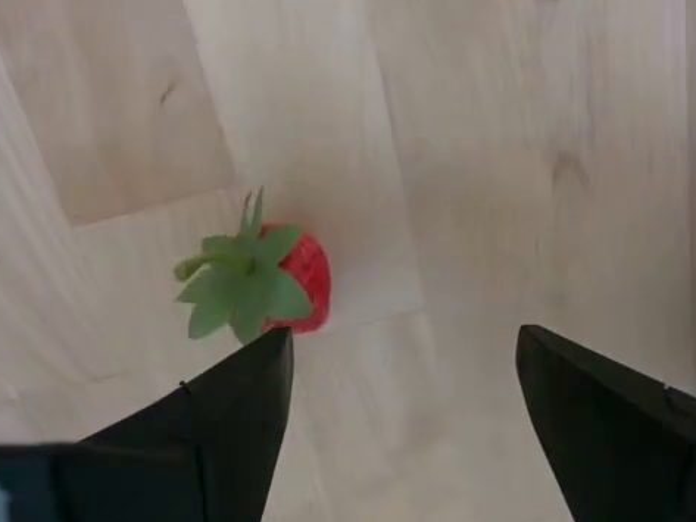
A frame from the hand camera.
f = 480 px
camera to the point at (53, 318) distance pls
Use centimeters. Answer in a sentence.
From the viewpoint of this photo, the point at (53, 318) is 13.9cm away.
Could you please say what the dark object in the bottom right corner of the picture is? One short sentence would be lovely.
It is one of the gripper's black fingers.
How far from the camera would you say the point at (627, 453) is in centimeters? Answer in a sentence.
The point at (627, 453) has a depth from the camera of 6.7cm.
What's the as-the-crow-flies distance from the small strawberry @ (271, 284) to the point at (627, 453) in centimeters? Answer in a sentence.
The Euclidean distance from the small strawberry @ (271, 284) to the point at (627, 453) measures 7.8cm.
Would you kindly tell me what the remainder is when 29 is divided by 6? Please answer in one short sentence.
The remainder is 5.
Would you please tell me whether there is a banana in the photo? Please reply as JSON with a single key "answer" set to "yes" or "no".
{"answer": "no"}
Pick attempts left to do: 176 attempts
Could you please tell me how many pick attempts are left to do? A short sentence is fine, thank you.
There are 176 pick attempts left to do.
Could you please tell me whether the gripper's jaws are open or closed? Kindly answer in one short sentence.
The gripper's jaws are open.
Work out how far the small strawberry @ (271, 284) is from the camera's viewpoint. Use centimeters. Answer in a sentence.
The picture puts the small strawberry @ (271, 284) at a depth of 11.3cm.
